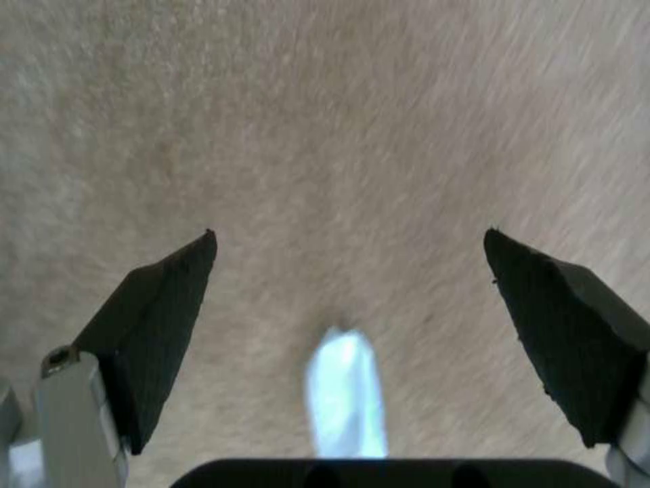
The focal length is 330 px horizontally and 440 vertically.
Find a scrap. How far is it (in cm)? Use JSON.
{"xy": [345, 390], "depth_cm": 26.5}
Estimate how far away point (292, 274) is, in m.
0.278
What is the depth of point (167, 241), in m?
0.262
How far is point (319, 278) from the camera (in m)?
0.281
